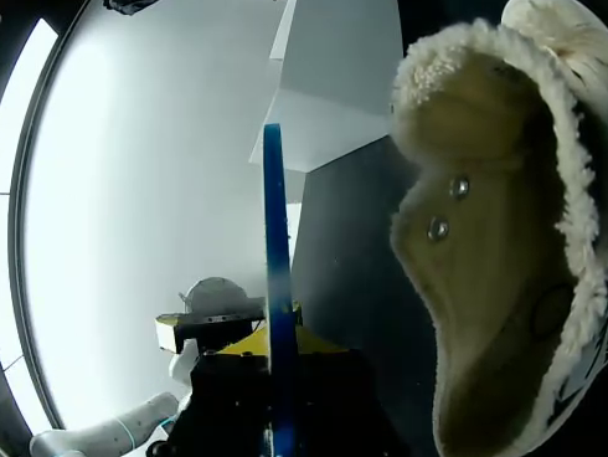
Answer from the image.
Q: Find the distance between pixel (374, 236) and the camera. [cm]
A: 29.7 centimetres.
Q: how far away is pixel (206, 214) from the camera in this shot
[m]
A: 1.370 metres.
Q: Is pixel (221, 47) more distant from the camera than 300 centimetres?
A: No.
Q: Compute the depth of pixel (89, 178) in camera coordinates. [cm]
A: 114.9 centimetres.
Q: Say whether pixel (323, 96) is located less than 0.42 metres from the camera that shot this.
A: Yes.
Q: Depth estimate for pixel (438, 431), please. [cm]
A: 9.6 centimetres.
